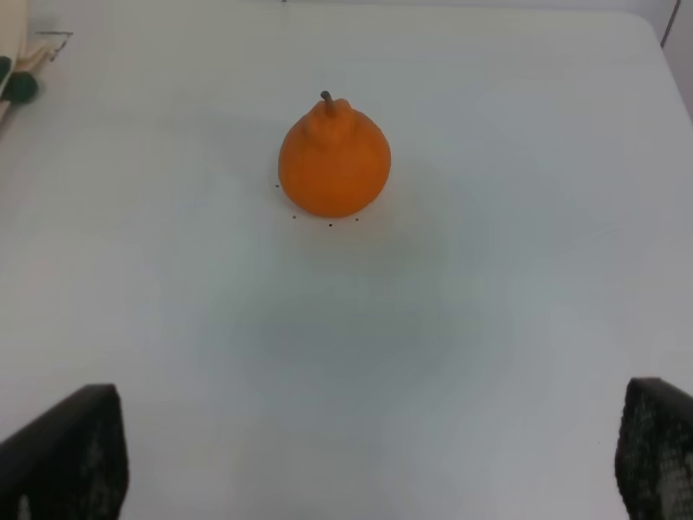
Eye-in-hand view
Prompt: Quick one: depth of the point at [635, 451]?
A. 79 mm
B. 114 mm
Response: B. 114 mm

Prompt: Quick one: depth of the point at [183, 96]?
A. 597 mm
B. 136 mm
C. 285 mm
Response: A. 597 mm

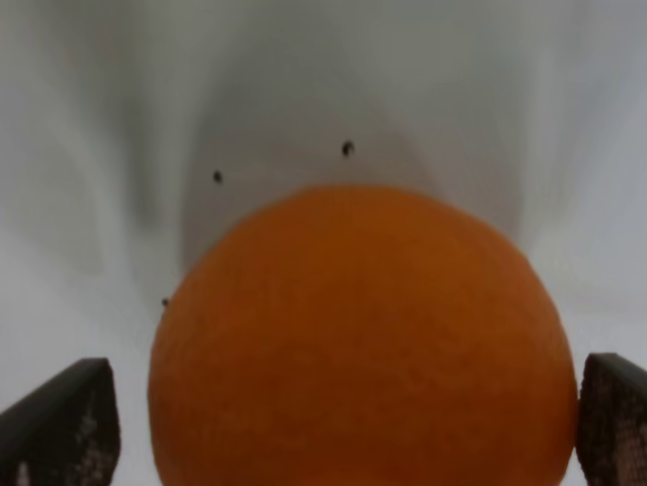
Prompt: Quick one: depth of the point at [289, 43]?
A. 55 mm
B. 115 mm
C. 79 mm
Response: B. 115 mm

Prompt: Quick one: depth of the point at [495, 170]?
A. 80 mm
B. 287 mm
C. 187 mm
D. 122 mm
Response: D. 122 mm

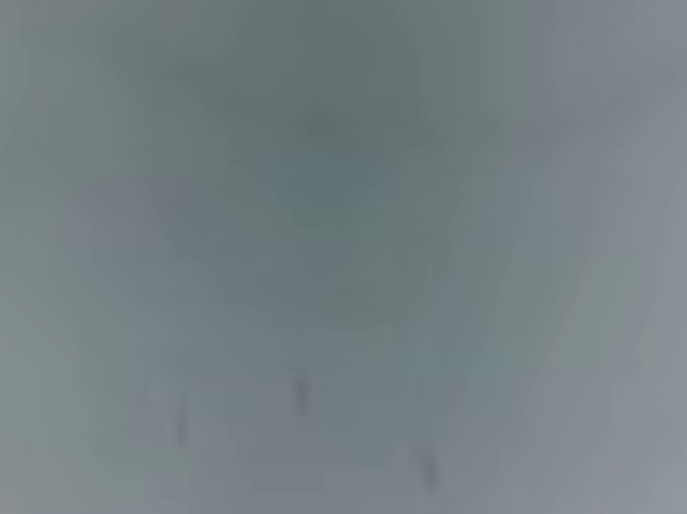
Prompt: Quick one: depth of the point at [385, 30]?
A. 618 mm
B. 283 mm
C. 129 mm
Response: B. 283 mm

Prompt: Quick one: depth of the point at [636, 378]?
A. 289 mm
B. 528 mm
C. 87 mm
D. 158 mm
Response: A. 289 mm

